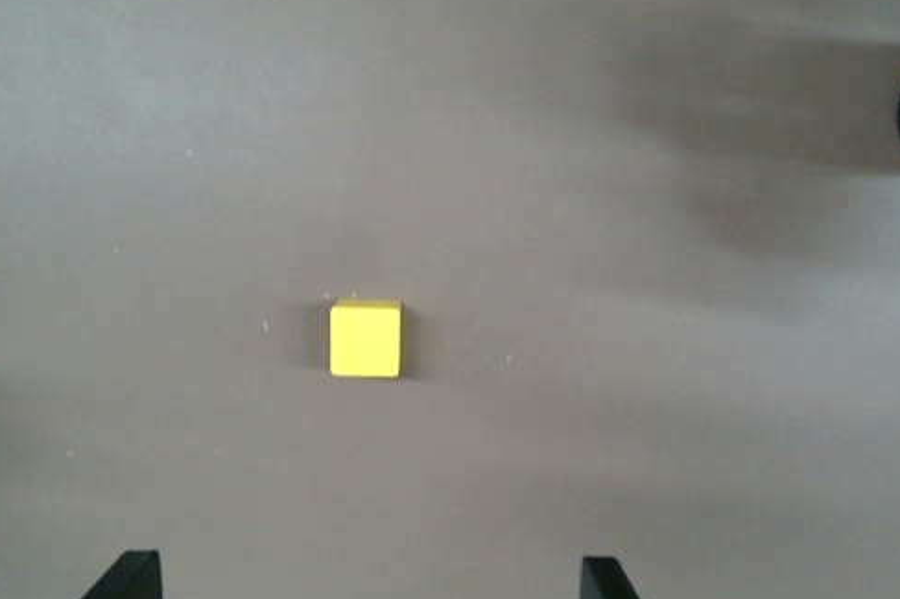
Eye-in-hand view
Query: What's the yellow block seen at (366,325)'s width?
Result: 49 millimetres
